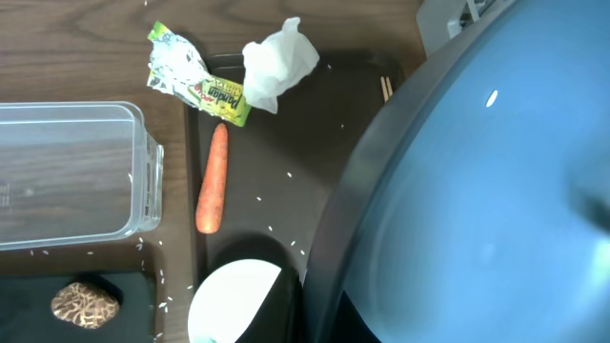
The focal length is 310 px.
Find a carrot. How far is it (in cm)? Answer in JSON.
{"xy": [208, 214], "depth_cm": 35.0}
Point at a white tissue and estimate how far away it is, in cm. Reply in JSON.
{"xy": [280, 60], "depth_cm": 40.6}
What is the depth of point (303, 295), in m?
0.08
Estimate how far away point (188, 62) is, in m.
0.38
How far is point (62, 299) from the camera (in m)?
0.32
